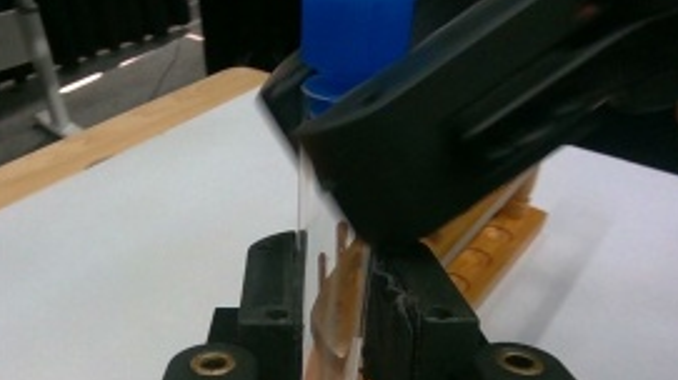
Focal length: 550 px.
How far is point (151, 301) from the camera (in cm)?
32.4
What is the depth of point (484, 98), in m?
0.073
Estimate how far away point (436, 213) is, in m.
0.079
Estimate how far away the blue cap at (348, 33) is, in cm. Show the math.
True size ~ 1.5 cm
Edge pixels: (301, 33), (409, 33)
Size in the image = 409 - 301 = 108 px
Depth = focal length * true size / size in the image = 550 * 1.5 / 108 = 7.6 cm
